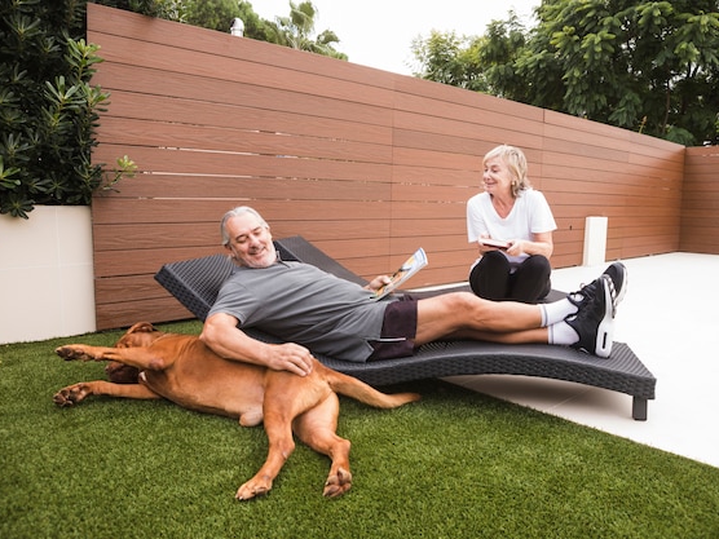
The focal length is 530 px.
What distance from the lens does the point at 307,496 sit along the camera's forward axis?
1.46m

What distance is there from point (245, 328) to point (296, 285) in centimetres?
28

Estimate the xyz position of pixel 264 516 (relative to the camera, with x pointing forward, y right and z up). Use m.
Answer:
(1.37, -0.24, -0.63)

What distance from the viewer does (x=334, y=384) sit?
1950mm

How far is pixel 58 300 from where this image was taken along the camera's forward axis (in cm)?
320

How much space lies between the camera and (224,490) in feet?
4.91

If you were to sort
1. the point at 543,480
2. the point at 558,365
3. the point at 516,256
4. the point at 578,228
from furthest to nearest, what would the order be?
the point at 578,228 → the point at 516,256 → the point at 558,365 → the point at 543,480

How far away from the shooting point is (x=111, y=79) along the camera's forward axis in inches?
129

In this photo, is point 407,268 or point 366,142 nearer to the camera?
point 407,268

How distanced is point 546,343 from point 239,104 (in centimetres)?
276

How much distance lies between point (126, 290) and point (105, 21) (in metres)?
1.63

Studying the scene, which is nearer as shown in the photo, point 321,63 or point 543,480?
point 543,480

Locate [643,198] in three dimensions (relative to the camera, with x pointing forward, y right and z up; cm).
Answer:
(869, 468, 117)

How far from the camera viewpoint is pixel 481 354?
2.06m

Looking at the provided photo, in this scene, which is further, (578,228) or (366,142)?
(578,228)

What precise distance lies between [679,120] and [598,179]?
7.76 meters

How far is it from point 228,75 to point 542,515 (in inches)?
135

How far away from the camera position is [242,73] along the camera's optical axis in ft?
12.7

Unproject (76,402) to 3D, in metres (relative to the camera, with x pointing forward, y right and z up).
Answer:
(2.05, -1.07, -0.51)

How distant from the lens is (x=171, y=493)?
4.84 ft

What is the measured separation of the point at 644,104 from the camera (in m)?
13.1

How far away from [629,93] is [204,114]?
11727mm

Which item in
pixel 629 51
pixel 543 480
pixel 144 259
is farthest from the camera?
pixel 629 51
